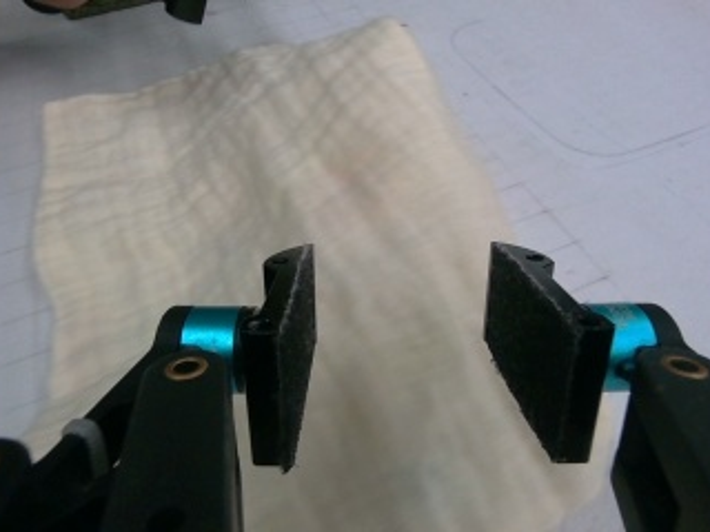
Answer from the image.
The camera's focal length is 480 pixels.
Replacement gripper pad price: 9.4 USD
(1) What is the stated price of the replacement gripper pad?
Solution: The stated price is 9.4 USD.
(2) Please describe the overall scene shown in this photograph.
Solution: A cream-coloured, slightly wrinkled cloth lies on a pale surface marked with faint lines. Two black gripper jaws with shiny blue fittings are held open above it. Part of a dark object is also visible at the top left edge.
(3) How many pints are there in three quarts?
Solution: Six pints.
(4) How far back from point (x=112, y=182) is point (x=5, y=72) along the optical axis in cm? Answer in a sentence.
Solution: Point (x=5, y=72) is 6.6 centimeters farther back.
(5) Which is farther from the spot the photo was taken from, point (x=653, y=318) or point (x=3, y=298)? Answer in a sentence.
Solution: Point (x=3, y=298) is further.
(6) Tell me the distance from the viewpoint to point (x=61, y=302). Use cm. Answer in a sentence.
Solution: The depth is 19.4 centimeters.
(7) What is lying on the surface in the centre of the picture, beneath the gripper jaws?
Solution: It is a cream-coloured cloth.
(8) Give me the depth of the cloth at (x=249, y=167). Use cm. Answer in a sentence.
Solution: It's roughly 24.0 centimeters from the lens.
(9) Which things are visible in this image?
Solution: The image shows a cream cloth, a pale surface with faint lines, two black gripper jaws with blue fittings, and part of a dark object at the top edge.
